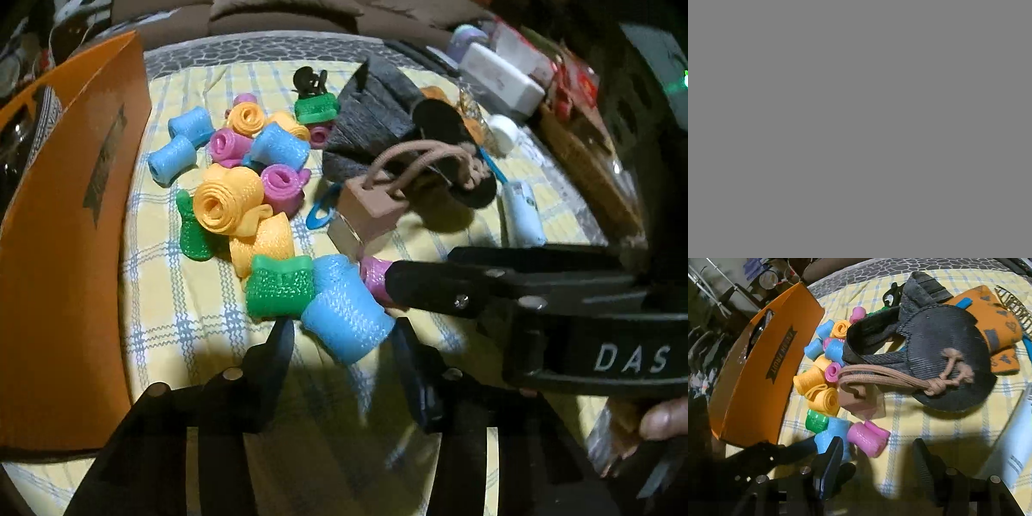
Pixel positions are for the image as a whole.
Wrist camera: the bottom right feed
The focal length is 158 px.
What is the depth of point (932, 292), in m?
0.149
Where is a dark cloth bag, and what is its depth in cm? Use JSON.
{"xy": [935, 349], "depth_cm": 10.3}
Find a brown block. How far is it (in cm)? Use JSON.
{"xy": [860, 403], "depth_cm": 12.1}
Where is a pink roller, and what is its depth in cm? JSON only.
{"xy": [867, 434], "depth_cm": 13.8}
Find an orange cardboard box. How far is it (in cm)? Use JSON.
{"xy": [760, 372], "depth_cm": 16.2}
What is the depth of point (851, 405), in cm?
12.3
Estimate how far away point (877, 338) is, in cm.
15.1
